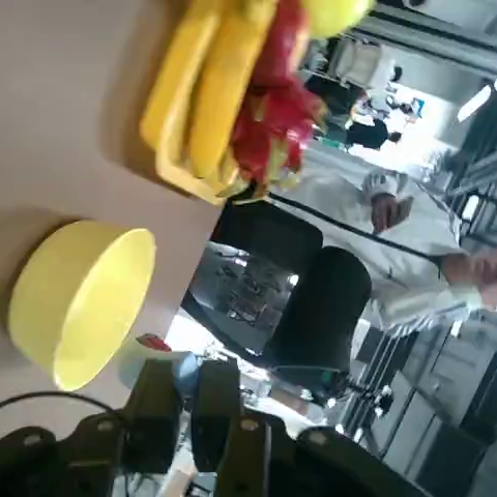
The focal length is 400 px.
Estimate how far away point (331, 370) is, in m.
1.162
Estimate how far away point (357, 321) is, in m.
1.196
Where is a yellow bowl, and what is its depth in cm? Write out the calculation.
Location: (83, 284)
Edges: (42, 367), (112, 226)
Size in the image = √((112 − 42)² + (367 − 226)²) = 157 px
True size ≈ 9.4 cm
Depth = focal length × true size / size in the image = 400 × 9.4 / 157 = 23.9 cm
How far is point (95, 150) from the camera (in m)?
0.266
